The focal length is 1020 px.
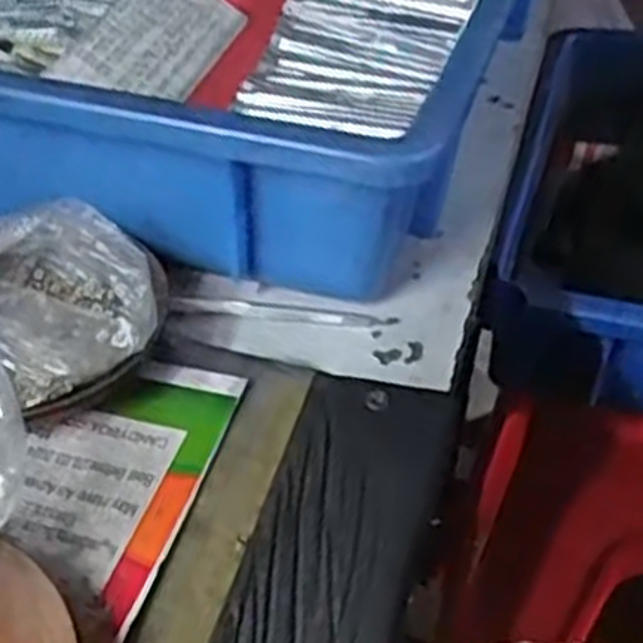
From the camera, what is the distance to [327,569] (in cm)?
30.1

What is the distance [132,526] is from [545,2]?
1.291 ft

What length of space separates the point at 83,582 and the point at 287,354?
127 mm

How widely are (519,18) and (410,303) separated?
0.708ft

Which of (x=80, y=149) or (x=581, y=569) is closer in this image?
(x=80, y=149)

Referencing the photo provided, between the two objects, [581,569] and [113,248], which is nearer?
[113,248]

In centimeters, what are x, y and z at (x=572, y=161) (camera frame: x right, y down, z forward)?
(16.7, -10.6, 75.4)

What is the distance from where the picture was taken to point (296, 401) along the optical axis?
36.4cm

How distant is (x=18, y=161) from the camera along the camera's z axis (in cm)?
40.9

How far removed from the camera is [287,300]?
1.336 feet

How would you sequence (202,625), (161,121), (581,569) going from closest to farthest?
(202,625) → (161,121) → (581,569)

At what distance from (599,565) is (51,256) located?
384mm

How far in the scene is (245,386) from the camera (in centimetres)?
36.8

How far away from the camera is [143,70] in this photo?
0.485m

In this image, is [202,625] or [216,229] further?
[216,229]

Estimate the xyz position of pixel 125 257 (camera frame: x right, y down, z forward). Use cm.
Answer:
(-7.2, -2.3, 37.4)

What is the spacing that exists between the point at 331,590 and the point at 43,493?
0.104 metres

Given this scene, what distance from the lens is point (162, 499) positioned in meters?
0.326

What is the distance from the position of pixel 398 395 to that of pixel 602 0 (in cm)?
173.5

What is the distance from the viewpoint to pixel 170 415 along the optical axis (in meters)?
0.355

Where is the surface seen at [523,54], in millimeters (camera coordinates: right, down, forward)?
(99, -132, 563)

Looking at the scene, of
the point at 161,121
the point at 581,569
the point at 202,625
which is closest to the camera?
the point at 202,625

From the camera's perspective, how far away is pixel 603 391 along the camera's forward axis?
54.6cm
